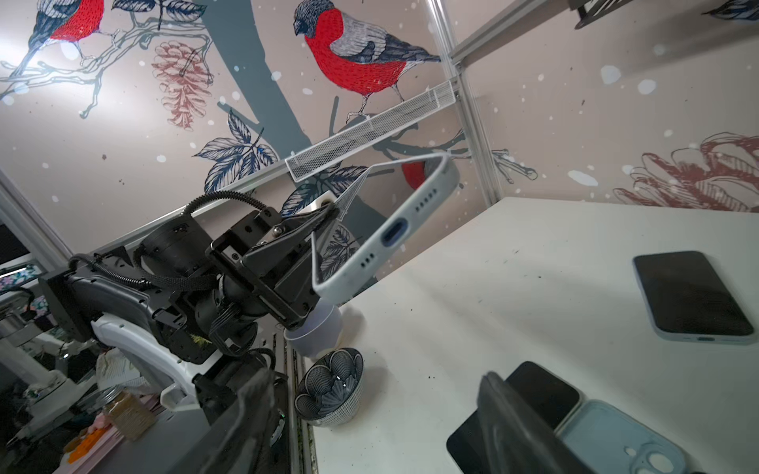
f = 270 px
**Question:** Which direction, left or right, do you sweep the phone at (694, 310) to get it closer to the gripper, as the camera sees it?
[1] left
[2] right
**Answer:** 1

**Question:** Splitting the picture with one vertical line so the phone at (694, 310) and the charging port at (396, 231) land on different sides, which side gets the charging port at (396, 231): left or right?
[1] left
[2] right
**Answer:** 1

